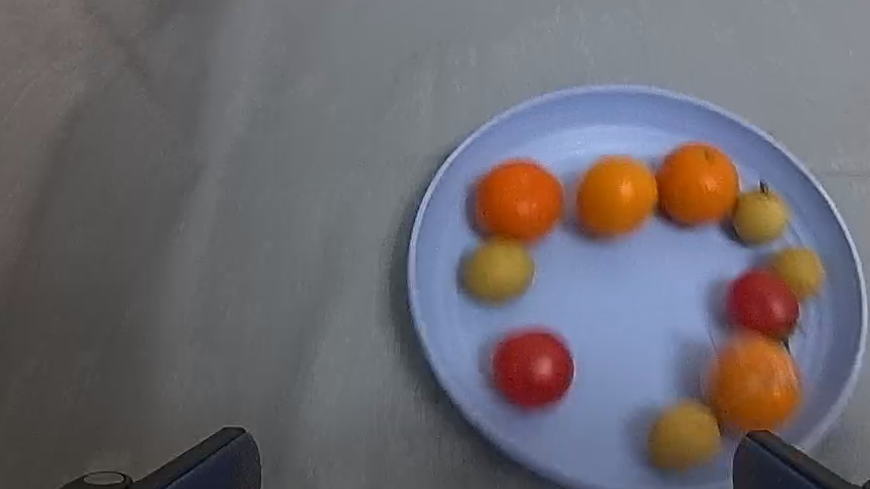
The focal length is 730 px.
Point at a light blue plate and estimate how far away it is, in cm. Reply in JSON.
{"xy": [621, 312], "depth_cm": 30.6}
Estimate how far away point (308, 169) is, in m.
0.346
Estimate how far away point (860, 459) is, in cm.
27.5
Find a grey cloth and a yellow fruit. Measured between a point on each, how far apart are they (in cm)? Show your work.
Grey cloth: at (132, 97), depth ≈ 27.3 cm
Yellow fruit: at (685, 436), depth ≈ 26.1 cm
Difference across the image ≈ 26.1 cm
Depth difference = 27.3 - 26.1 = 1.2 cm
Distance = √(difference across the image² + depth difference²) = √(26.1² + 1.2²) = 26.1 cm
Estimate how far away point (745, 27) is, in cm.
40.9
